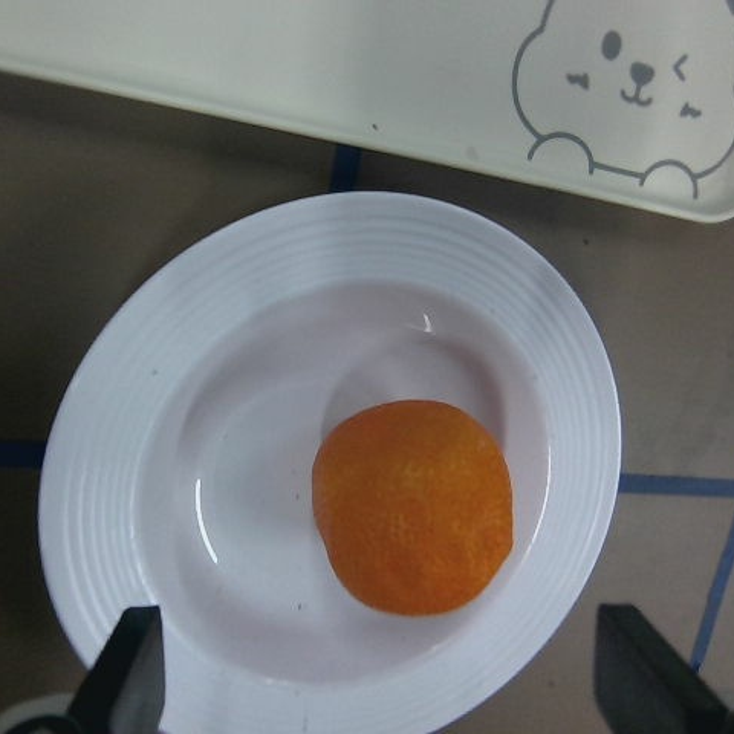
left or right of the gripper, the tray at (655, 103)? Right, judging by the image.
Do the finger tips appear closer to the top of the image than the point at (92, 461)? No.
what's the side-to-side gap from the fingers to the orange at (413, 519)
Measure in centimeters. My estimate is 2 centimeters right.
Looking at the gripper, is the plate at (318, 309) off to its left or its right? Confirmed: left.
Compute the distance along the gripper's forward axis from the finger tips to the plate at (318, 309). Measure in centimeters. Roughly 11 centimeters ahead of the tips.
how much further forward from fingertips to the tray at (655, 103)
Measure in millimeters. It's 163 millimeters.
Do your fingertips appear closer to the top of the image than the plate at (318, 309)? No.
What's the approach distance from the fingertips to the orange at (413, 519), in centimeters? Around 8 centimeters forward.
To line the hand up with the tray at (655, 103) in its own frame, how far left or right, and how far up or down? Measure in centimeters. Shift 13 centimeters right and 16 centimeters up.
